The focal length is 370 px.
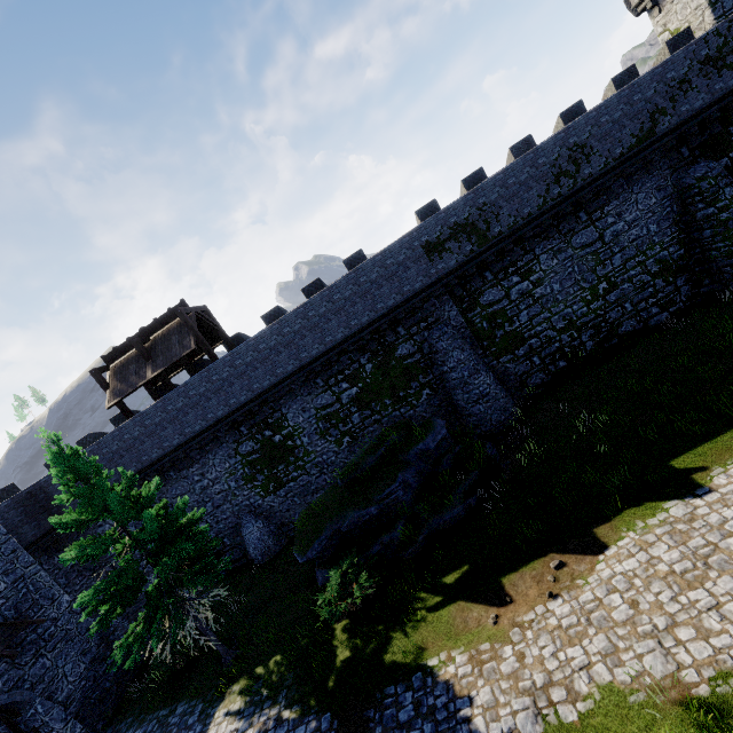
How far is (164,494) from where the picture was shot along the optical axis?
20.8 metres

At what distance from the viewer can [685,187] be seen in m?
16.5

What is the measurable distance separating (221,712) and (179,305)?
700 inches

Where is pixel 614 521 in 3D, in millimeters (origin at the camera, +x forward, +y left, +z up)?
(10188, -6892, -4314)

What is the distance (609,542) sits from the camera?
31.9 feet

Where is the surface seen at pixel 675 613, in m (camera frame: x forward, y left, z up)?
(7.50, -6.32, -5.05)

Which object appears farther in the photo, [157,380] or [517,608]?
[157,380]

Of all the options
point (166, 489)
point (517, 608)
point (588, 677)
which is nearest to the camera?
point (588, 677)

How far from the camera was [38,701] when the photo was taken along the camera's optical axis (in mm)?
14391

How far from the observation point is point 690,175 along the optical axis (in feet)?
53.6

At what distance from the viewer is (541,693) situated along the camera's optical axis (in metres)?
7.68

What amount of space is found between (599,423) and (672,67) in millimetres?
15355

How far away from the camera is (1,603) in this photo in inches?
594

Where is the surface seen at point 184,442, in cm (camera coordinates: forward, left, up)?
(1956, 969, -407)

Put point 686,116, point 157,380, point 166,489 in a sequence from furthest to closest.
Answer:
point 157,380 → point 166,489 → point 686,116

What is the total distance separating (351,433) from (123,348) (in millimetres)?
13812

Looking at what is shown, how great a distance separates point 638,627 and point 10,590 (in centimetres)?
2259

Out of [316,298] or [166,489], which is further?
[166,489]

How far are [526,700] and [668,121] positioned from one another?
71.2ft

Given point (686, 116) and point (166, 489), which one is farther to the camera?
point (166, 489)

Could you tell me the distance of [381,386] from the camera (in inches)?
755

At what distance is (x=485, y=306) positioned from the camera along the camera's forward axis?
1819 cm

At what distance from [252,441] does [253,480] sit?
2.34 meters
